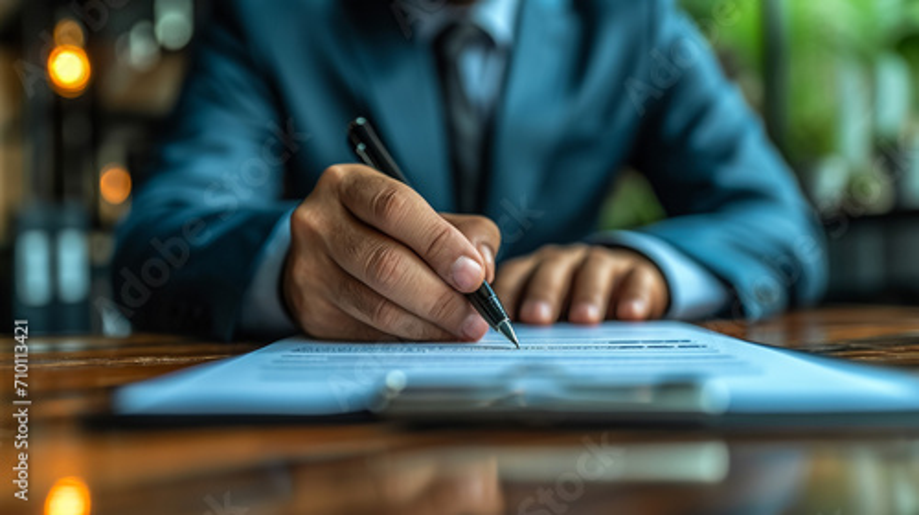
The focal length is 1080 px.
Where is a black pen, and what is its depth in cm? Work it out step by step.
Location: (392, 170)
Opposite edges: (351, 122), (519, 346)
Apparent size = √((519 − 351)² + (346 − 122)²) = 280 px
True size ≈ 12.7 cm
Depth = focal length × true size ÷ apparent size = 1080 × 12.7 ÷ 280 = 49.0 cm
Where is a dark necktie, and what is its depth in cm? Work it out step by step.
Location: (462, 116)
Opposite edges: (454, 24), (471, 212)
Apparent size = √((471 − 454)² + (212 − 24)²) = 189 px
True size ≈ 14.2 cm
Depth = focal length × true size ÷ apparent size = 1080 × 14.2 ÷ 189 = 81.1 cm
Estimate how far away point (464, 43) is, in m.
0.82
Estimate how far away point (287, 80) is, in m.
0.78
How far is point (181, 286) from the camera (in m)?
0.57
